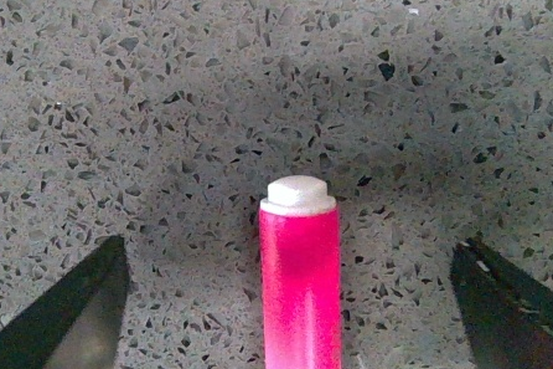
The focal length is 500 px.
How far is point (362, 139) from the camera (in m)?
0.101
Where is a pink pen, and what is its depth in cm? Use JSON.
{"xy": [299, 218], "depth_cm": 9.1}
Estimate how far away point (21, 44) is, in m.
0.106
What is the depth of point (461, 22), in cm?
9.7
